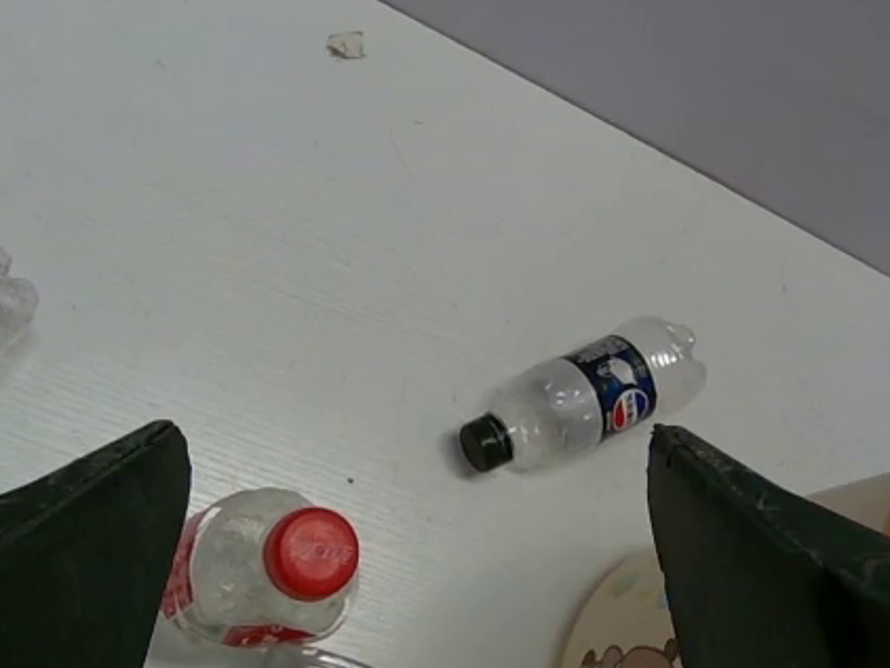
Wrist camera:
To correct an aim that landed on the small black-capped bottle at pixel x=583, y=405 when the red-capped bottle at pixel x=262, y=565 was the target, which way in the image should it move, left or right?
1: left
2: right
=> 1
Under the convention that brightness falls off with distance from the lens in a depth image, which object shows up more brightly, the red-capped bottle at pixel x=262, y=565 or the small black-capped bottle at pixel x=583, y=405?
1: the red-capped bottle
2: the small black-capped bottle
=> 1
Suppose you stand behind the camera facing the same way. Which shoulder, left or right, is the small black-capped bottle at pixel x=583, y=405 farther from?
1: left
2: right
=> 1
